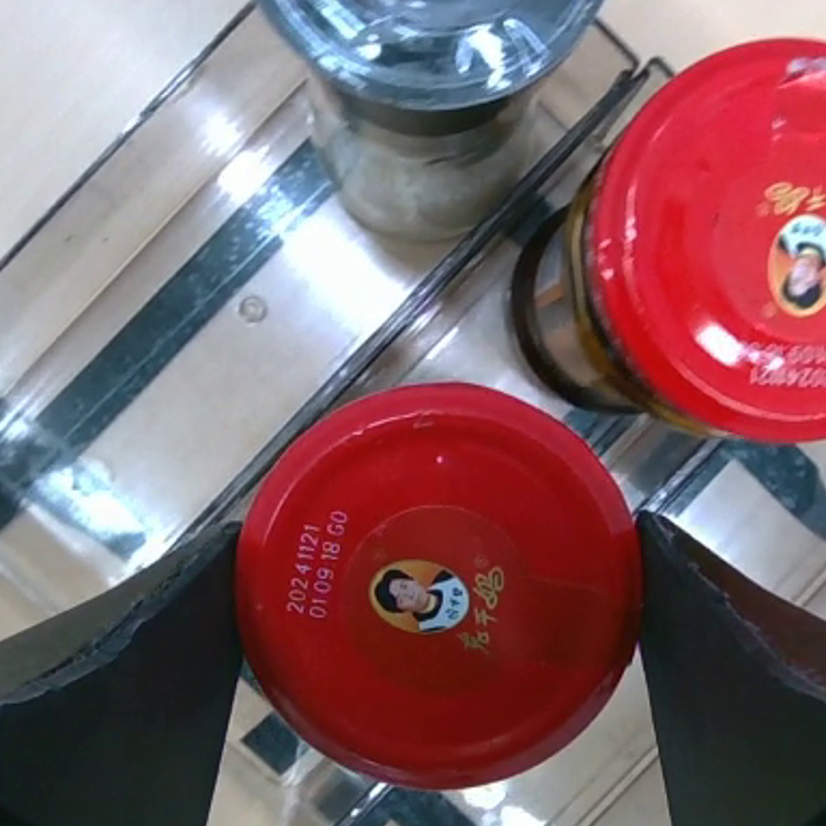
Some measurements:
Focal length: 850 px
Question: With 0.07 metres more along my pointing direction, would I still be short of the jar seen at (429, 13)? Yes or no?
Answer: No

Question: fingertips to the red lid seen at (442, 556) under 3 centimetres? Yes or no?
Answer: Yes

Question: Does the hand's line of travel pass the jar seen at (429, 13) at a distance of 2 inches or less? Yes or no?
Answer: No

